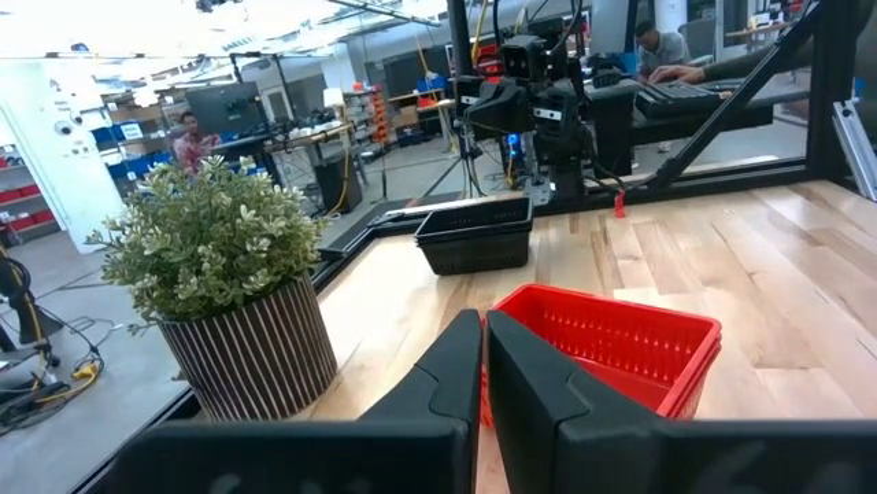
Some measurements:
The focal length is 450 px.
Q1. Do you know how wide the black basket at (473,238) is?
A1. Approximately 8.8 cm.

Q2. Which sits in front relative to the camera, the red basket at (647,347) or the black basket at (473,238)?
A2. Going with the red basket.

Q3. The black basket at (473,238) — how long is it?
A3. Around 14.0 cm, longest side.

